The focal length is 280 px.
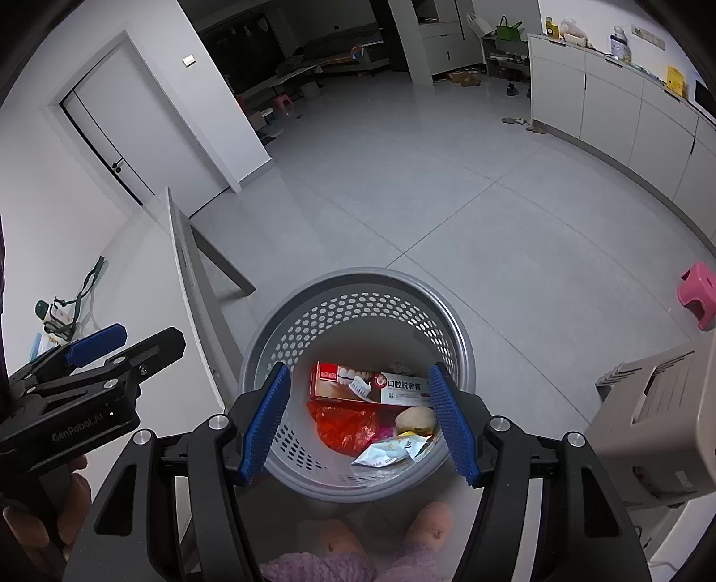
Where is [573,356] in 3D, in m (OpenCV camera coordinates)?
(0.799, 0.189, 0.783)

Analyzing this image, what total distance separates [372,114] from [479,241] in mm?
1959

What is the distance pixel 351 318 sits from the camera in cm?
39.8

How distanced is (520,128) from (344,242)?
5.590 ft

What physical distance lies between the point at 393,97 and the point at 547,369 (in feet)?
9.78

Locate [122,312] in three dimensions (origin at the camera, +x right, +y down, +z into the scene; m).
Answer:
(-0.542, 0.015, 0.459)

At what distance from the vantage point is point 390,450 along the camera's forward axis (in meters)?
0.35

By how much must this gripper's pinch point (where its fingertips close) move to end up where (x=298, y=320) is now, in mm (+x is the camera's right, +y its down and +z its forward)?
(-83, -16, 235)

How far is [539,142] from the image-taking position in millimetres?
1406

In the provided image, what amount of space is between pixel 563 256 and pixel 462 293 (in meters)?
0.54

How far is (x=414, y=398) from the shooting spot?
1.418 ft

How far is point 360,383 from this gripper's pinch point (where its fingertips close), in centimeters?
28.9

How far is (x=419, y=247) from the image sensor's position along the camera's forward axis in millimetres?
1227

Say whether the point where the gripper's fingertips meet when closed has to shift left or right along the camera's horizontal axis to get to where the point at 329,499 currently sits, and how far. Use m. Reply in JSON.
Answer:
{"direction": "left", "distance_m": 0.028}

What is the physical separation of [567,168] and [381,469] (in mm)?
1929

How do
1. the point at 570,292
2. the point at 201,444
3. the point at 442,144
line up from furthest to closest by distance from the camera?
the point at 442,144 → the point at 570,292 → the point at 201,444

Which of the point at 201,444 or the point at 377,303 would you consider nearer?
the point at 201,444

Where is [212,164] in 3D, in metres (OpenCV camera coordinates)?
(-1.347, -1.299, 2.023)

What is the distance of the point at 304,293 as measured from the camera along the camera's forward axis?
34.4 centimetres

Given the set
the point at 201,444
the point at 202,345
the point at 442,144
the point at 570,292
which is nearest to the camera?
the point at 201,444

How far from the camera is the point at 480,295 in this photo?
1.03 meters

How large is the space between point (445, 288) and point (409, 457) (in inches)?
33.41

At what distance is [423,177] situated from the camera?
148.9 cm

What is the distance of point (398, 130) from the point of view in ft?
6.21

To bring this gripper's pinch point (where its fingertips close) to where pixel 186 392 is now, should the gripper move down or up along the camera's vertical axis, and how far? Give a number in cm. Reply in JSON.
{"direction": "down", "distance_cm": 7.6}

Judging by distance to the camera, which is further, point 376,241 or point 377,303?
point 376,241

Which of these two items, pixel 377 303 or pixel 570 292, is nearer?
pixel 377 303
